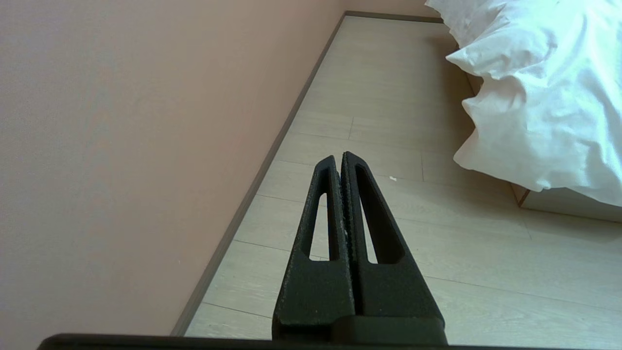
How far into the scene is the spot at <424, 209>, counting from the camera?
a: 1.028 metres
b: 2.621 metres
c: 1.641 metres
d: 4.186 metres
a

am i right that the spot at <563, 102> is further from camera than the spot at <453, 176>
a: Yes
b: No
b

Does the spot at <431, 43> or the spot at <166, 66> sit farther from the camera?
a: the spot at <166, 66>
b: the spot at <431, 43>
b

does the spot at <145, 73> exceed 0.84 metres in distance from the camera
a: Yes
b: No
b

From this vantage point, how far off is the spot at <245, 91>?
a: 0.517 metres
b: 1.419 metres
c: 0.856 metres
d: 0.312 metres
c

